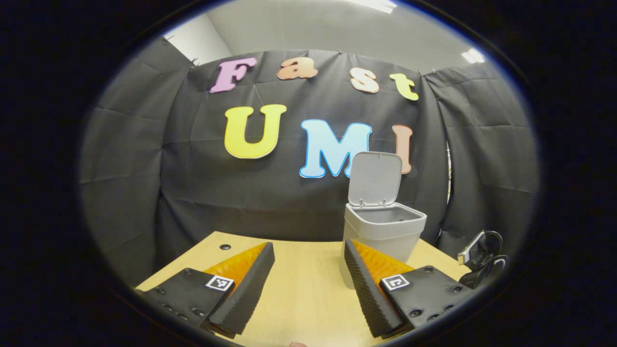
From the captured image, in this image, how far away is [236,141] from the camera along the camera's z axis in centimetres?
75.6

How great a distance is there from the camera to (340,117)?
0.795m

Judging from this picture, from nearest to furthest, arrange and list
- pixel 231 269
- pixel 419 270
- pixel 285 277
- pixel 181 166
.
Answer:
pixel 419 270 → pixel 231 269 → pixel 285 277 → pixel 181 166

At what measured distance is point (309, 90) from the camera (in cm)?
77.5

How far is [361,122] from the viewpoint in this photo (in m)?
0.813

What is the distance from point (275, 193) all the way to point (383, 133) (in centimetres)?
74.7

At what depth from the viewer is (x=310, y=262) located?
0.580m

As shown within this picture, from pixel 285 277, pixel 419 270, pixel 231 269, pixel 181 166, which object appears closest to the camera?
pixel 419 270

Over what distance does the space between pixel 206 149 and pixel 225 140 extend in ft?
0.479

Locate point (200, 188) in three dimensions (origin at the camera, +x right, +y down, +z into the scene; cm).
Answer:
(-64.1, 6.5, 76.3)

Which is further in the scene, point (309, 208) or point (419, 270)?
point (309, 208)

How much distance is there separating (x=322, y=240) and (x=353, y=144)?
0.635 meters

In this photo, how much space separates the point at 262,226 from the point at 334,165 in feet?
1.779

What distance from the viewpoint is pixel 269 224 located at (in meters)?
0.798

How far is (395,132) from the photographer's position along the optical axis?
80.8 cm

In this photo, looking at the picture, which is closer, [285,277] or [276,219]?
[285,277]

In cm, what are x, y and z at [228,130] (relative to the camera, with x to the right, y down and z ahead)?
(-44.4, -30.8, 74.7)

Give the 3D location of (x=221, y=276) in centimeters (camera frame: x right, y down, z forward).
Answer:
(-5.7, 7.4, 7.1)

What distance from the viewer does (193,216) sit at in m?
0.768

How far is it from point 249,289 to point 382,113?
3.467 feet

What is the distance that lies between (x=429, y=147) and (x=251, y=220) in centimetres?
128.7

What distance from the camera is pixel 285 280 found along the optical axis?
44.6 centimetres
